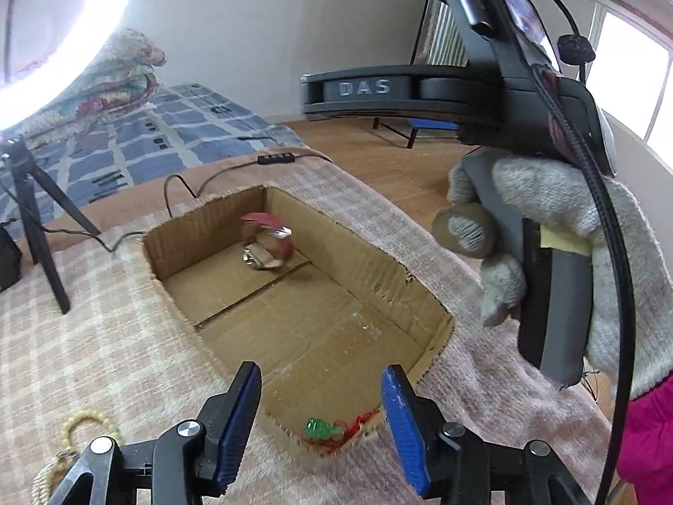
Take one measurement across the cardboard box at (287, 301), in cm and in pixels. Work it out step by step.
True span: about 17.3 cm
Endpoints: (218, 360), (361, 239)
Span in the image = sqrt((361 - 218)^2 + (360 - 239)^2) = 187 px
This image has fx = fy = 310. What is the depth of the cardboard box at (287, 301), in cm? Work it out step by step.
Depth = focal length * true span / span in the image = 310 * 17.3 / 187 = 28.7 cm
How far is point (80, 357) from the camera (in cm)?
22.1
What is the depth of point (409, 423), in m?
0.08
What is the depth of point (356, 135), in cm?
159.3
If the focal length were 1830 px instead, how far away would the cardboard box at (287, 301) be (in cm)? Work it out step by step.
Depth = focal length * true span / span in the image = 1830 * 17.3 / 187 = 169.3 cm
